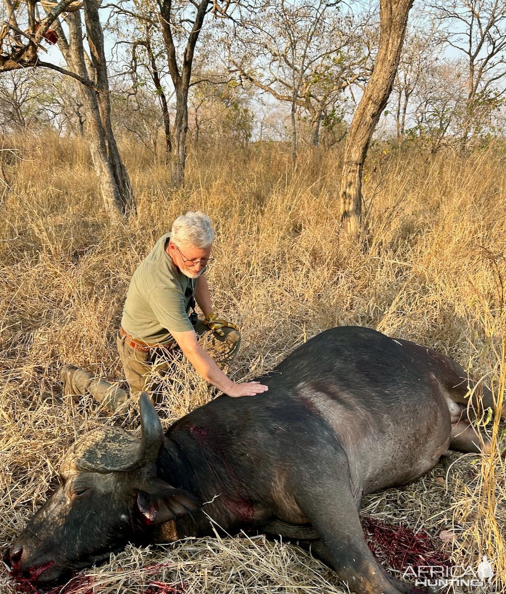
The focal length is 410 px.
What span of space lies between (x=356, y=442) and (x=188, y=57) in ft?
23.1

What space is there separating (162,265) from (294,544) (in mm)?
1860

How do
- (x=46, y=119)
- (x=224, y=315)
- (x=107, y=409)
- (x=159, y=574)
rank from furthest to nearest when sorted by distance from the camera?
(x=46, y=119)
(x=224, y=315)
(x=107, y=409)
(x=159, y=574)

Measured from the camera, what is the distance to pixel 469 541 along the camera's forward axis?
204 centimetres

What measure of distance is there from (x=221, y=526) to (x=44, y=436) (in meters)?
1.38

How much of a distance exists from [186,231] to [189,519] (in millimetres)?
1618

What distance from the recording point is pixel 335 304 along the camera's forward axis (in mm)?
4059

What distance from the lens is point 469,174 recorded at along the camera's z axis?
650 cm

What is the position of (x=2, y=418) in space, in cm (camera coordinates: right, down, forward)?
(-174, 85, 284)

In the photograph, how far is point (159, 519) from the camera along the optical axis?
1859 mm

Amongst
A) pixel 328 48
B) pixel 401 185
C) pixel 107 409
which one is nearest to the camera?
pixel 107 409

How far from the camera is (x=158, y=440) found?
1.65 meters

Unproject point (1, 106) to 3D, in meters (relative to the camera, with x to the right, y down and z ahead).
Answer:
(-7.85, -5.93, 12.70)

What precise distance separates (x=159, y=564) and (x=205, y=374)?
3.26 ft

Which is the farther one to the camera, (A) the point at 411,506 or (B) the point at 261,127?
(B) the point at 261,127

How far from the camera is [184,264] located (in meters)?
2.72

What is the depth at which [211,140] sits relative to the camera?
37.2 feet

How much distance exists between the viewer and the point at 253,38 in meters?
7.50

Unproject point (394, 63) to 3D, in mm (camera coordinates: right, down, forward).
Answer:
(1524, -2514, 4398)

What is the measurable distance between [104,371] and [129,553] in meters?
1.73

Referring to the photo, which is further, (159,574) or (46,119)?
(46,119)

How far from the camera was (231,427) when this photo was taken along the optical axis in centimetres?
220
